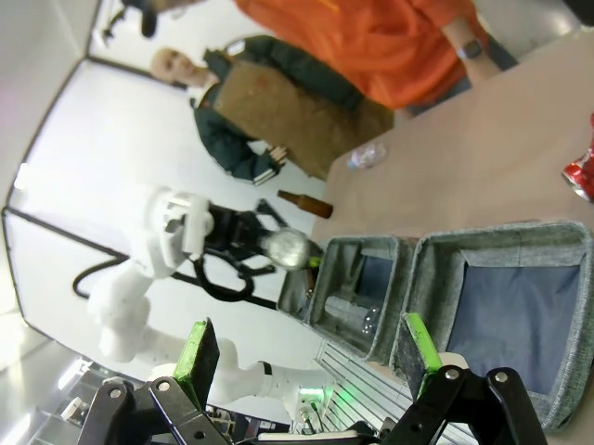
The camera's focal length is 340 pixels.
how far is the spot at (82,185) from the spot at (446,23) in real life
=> 1.571m.
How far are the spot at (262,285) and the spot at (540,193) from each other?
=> 1.267m.
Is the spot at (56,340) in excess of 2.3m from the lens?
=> No.
